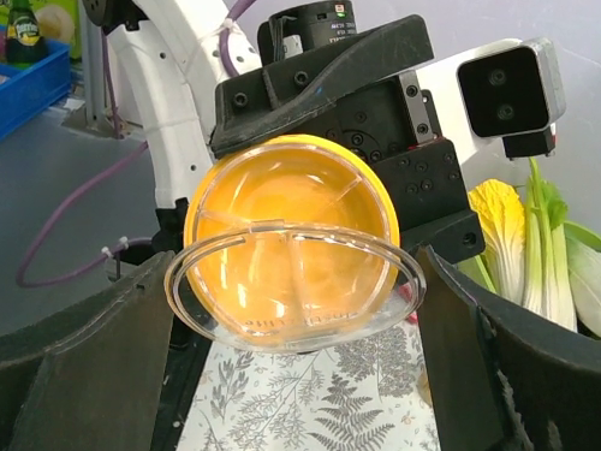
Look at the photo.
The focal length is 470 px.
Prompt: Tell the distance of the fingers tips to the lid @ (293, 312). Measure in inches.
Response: 1.1 inches

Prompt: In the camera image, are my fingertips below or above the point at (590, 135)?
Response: below

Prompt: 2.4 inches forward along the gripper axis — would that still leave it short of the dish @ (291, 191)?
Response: no

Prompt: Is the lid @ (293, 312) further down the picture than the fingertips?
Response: yes

